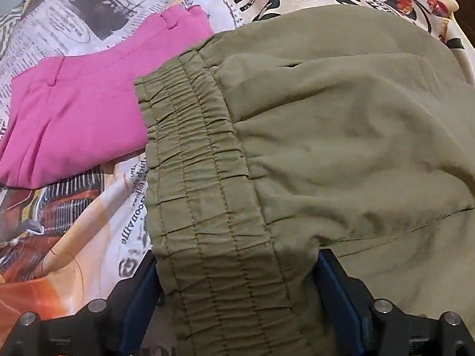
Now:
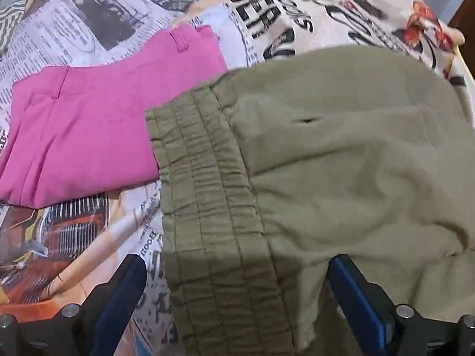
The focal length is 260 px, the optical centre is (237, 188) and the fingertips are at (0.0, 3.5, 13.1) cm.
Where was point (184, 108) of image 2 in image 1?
[171, 70]
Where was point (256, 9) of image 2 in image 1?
out of view
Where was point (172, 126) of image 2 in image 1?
[160, 87]
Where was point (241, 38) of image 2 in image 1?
[230, 13]
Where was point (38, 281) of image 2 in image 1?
[32, 258]
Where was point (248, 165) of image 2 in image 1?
[232, 111]
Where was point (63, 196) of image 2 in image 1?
[58, 174]
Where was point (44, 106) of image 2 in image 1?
[41, 93]
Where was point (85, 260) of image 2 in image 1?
[76, 231]
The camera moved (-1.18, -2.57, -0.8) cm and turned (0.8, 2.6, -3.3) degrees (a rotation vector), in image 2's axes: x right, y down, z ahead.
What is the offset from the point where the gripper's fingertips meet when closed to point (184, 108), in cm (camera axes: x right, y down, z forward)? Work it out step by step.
Same point in image 1: (171, 70)
Lens distortion: too large to triangulate
Depth ~ 16.2 cm
Right of the camera ~ -3.5 cm
Down from the camera ~ -5.3 cm
Offset = (right, down, depth) - fingertips = (-3.5, -5.3, 16.2) - (0.0, 3.5, 13.1) = (-3.5, -8.8, 3.1) cm
Is that point where the fingertips would close? no
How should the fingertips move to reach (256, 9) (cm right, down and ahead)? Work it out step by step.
Same point in image 1: out of view, so can't triangulate
Depth ~ 23.4 cm
Right of the camera ~ 2.1 cm
Down from the camera ~ -19.5 cm
Offset = (right, down, depth) - fingertips = (2.1, -19.5, 23.4) - (0.0, 3.5, 13.1) = (2.1, -23.0, 10.3) cm
Is that point where the fingertips would close? no
